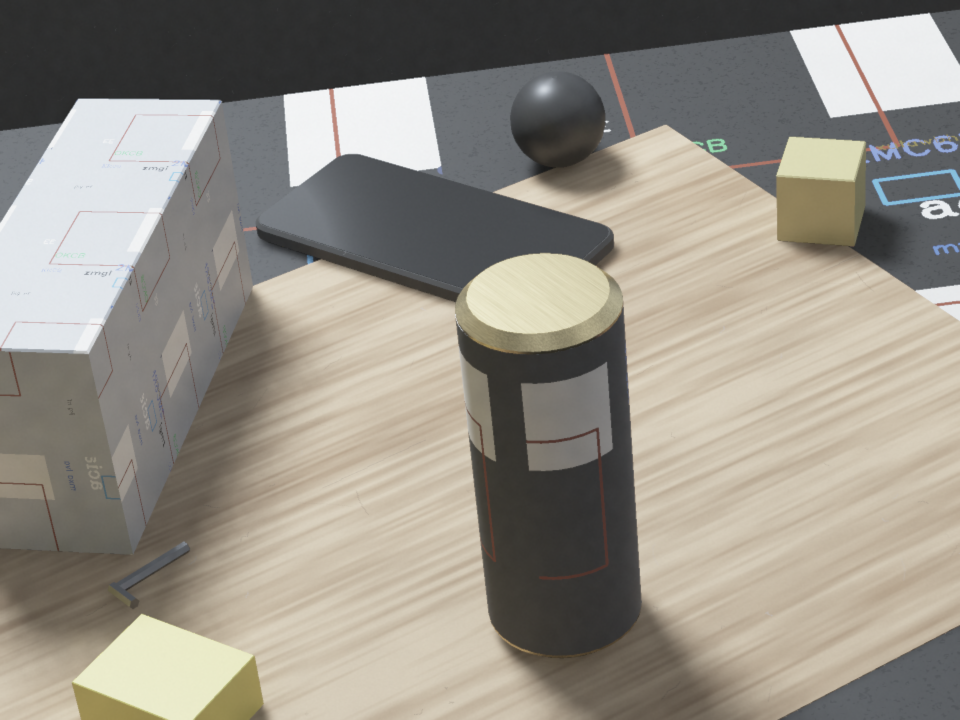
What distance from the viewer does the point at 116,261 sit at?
854 mm

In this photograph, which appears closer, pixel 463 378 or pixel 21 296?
pixel 463 378

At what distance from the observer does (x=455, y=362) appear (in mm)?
943

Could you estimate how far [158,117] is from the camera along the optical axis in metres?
0.94

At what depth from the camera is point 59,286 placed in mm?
844

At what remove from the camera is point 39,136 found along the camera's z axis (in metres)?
1.13

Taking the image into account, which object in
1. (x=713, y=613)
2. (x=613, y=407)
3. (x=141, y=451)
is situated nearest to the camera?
(x=613, y=407)

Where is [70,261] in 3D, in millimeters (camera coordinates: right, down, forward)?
(-149, -36, 857)

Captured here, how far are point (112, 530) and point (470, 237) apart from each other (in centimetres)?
22.8

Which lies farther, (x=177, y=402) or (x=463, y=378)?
(x=177, y=402)

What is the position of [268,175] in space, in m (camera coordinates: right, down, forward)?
(-0.097, -0.085, 1.079)

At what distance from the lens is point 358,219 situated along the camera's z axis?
102.3 centimetres

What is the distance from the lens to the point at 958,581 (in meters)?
0.81

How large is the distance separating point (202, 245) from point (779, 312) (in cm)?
23.4

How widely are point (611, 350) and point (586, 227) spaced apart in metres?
0.28

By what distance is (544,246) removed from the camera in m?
0.99

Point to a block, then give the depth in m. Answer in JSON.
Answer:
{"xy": [821, 191], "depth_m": 0.975}

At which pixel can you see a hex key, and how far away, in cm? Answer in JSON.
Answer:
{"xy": [145, 573], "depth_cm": 84.7}

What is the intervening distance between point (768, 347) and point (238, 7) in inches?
19.41
